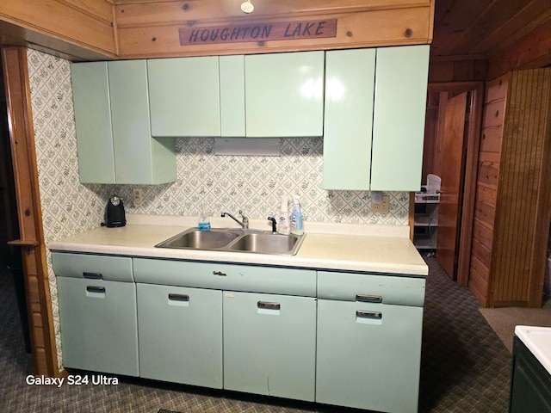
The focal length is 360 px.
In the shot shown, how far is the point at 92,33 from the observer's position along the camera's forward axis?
2041mm

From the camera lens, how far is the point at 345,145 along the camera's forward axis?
2045 mm

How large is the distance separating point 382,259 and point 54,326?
2.01 metres

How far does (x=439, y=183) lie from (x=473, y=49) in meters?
2.08

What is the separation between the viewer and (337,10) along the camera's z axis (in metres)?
1.95

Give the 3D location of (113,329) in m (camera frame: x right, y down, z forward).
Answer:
(-0.98, 0.74, 2.17)

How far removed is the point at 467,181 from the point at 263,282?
107 inches

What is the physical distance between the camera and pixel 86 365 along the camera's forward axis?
225 cm

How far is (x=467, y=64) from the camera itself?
3439mm

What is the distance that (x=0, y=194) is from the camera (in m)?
4.18

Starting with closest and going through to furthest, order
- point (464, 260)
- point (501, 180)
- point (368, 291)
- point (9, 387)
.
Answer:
point (368, 291) → point (9, 387) → point (501, 180) → point (464, 260)

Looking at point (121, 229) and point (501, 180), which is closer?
point (121, 229)

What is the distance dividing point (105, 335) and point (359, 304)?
5.04 ft

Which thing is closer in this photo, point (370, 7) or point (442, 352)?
point (370, 7)

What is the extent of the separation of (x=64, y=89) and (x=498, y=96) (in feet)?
11.1

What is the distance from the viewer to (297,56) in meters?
2.02

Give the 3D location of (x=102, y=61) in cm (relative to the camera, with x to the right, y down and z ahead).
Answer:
(-108, -91, 225)

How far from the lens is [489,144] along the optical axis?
3.29 metres

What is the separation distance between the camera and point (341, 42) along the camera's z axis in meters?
1.97

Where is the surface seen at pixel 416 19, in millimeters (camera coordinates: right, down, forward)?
(739, -983, 1891)

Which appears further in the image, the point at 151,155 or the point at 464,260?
the point at 464,260

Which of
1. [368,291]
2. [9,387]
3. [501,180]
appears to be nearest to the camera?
[368,291]

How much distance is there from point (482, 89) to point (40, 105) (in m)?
3.63
